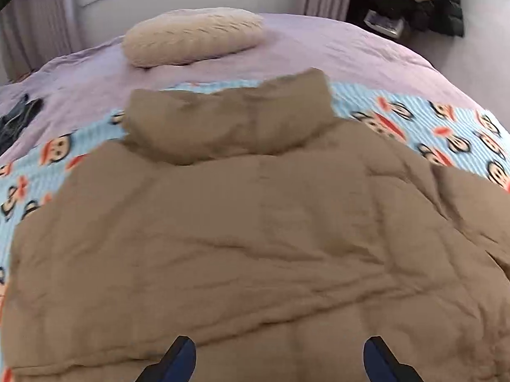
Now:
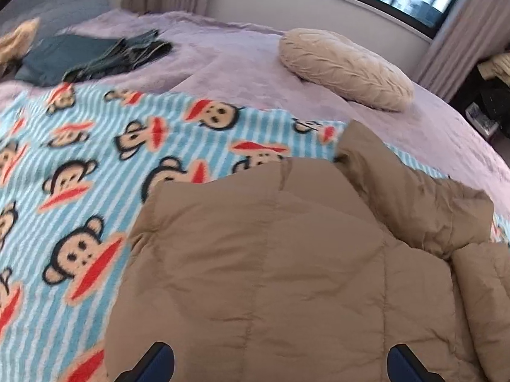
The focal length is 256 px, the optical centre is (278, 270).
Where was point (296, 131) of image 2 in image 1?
[114, 125]
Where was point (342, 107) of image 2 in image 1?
[172, 75]
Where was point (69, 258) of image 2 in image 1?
out of view
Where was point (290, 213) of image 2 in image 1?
[71, 202]
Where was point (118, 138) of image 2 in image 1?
[2, 206]
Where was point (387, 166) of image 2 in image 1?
[151, 111]
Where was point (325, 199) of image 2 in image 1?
[100, 174]
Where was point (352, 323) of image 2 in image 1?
[104, 266]
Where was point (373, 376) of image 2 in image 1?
[131, 309]
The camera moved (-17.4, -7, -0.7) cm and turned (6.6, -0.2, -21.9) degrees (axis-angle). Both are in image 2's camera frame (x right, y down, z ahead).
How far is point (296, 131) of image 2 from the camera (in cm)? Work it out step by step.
Match in image 1: (114, 125)
Lens distortion: too large to triangulate
Estimated depth ≈ 31.0 cm
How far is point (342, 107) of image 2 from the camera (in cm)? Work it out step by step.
Match in image 1: (172, 75)
Lens distortion: too large to triangulate
Estimated depth ≈ 41.1 cm
